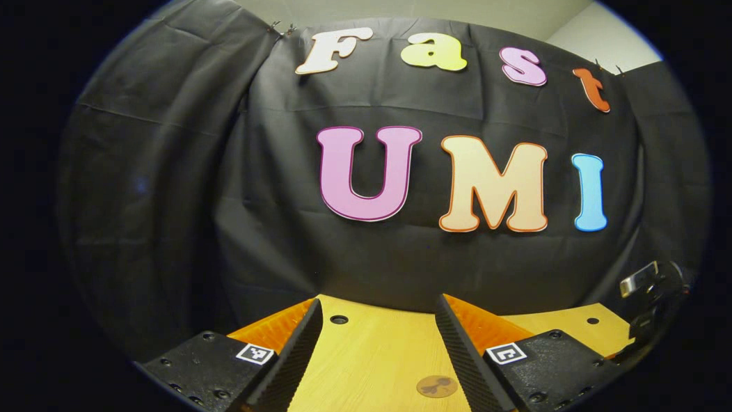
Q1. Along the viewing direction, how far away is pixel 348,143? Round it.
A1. 60 centimeters

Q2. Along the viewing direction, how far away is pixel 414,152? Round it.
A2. 58 centimeters

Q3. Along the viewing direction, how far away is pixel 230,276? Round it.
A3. 64 centimeters

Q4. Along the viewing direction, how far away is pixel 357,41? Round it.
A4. 65 centimeters

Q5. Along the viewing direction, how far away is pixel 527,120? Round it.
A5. 52 centimeters

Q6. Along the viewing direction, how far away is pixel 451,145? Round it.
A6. 56 centimeters

